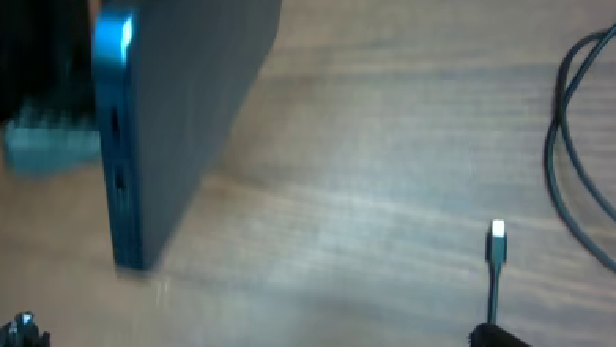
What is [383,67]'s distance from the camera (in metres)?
0.387

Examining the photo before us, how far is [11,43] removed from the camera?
6.72 inches

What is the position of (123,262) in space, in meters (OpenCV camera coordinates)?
(-0.044, 0.021, 0.120)

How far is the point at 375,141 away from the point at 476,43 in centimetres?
10.5

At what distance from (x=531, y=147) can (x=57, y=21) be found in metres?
0.311

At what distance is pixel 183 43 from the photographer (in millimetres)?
111

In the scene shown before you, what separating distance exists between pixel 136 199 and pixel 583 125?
0.348m

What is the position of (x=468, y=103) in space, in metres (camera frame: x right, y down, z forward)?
(0.115, -0.051, 0.377)

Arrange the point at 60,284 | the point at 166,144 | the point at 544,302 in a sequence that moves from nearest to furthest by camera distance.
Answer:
the point at 166,144 < the point at 544,302 < the point at 60,284

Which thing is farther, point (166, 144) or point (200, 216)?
point (200, 216)

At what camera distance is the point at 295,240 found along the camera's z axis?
0.366 meters

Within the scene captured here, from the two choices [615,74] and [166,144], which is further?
[615,74]

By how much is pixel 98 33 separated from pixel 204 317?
30.4 centimetres

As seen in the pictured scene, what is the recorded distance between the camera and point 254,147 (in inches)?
15.02

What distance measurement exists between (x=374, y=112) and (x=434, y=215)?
85 mm

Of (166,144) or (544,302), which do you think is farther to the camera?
(544,302)

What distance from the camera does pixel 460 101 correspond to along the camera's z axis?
1.238ft

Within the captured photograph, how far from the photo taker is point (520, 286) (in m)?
0.350

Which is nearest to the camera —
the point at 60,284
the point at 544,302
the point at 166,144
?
the point at 166,144

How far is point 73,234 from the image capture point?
378 mm

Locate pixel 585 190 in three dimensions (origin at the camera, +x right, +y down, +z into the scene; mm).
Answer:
(186, 11, 360)

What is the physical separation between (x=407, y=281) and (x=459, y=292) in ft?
0.112

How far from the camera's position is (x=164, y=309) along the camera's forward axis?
14.27 inches
